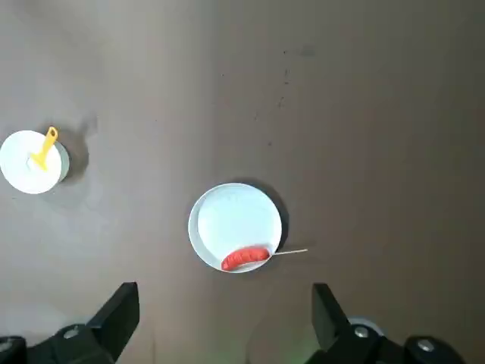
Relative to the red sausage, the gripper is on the left.
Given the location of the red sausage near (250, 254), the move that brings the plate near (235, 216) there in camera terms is 3 cm to the right, 7 cm down and 1 cm back.
